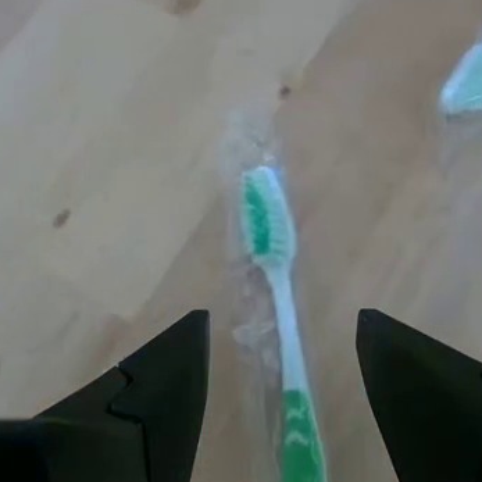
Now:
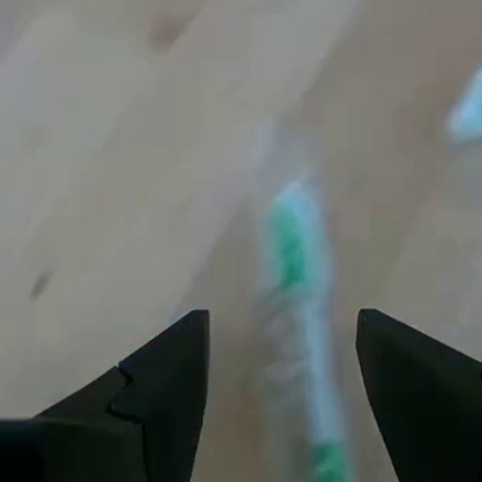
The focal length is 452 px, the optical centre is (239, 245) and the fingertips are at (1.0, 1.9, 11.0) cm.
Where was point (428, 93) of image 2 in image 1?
[419, 73]
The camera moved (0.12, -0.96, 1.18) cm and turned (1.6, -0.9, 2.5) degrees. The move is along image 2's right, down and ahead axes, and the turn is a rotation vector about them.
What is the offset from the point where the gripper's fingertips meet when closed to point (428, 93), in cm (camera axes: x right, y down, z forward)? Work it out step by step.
Match in image 1: (419, 73)
Lens distortion: small, but the parallax is too slight for a reliable depth
Depth ≈ 14.5 cm
Right of the camera = (x − centre x) × depth / focal length = (428 − 239) × 14.5 / 452 = 6.1 cm
Down from the camera = (y − centre y) × depth / focal length = (93 − 245) × 14.5 / 452 = -4.9 cm
From the fingertips = (right, down, depth) − fingertips = (6.1, -4.9, 14.5) − (1.0, 1.9, 11.0) = (5.1, -6.8, 3.5) cm
Would closing now pinch that exact spot? no
